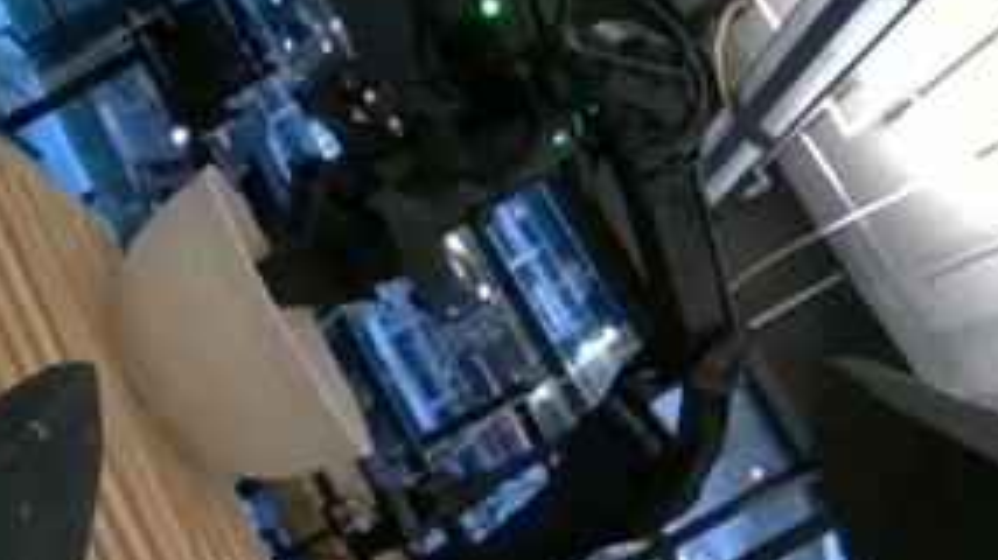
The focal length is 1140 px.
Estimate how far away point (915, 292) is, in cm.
437.5
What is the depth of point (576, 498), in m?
0.72
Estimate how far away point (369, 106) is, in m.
0.58
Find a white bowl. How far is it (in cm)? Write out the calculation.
Position in the image: (232, 369)
Edge pixels: (147, 221), (297, 474)
Apparent span = sqrt((297 - 147)^2 + (474 - 221)^2) = 294 px
Actual span ≈ 13.6 cm
Depth = focal length * actual span / apparent span = 1140 * 13.6 / 294 = 52.7 cm
